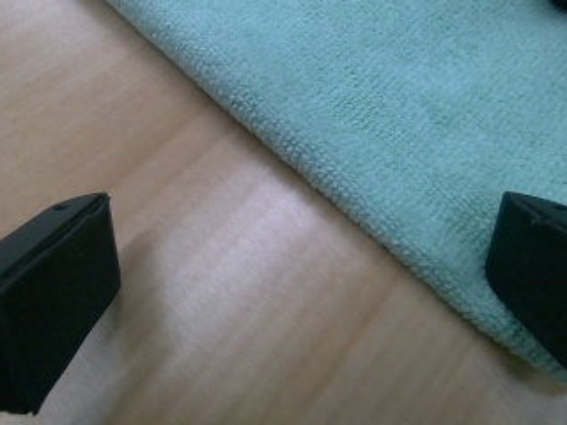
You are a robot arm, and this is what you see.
Query: Work out how far the surface at x=117, y=234 is from the camera's viewpoint. [m] Roughly is fine. Answer in a sentence.
Result: In camera coordinates, the surface at x=117, y=234 has a depth of 0.10 m.
Query: The surface at x=537, y=333 and the cloth at x=450, y=107: distance in m? Roughly is fine. Answer in a sentence.
Result: Measured in 3D, the distance from the surface at x=537, y=333 to the cloth at x=450, y=107 is 0.06 m.
Query: What's the camera's distance to the cloth at x=450, y=107 in m? Roughly is fine. Answer in a sentence.
Result: The camera sees the cloth at x=450, y=107 at a depth of 0.11 m.
Query: Please tell me whether the surface at x=383, y=259 or the surface at x=537, y=333 is farther from the camera. Answer in a sentence.
Result: Comparing the surface at x=383, y=259 with the surface at x=537, y=333, the object at greater depth is the surface at x=383, y=259.
Query: Camera distance of the surface at x=376, y=399 in m? Roughly is fine. Answer in a sentence.
Result: The camera depth at the surface at x=376, y=399 is 0.09 m.
Query: Let me know the depth of the surface at x=528, y=370. [m] Roughly is fine. Answer in a sentence.
Result: The distance between the lens and the surface at x=528, y=370 is 0.09 m.
Query: How far off is the surface at x=117, y=167 from whoever took this picture in m? Roughly is fine. Answer in a sentence.
Result: Looking through the camera, the surface at x=117, y=167 is about 0.11 m away.
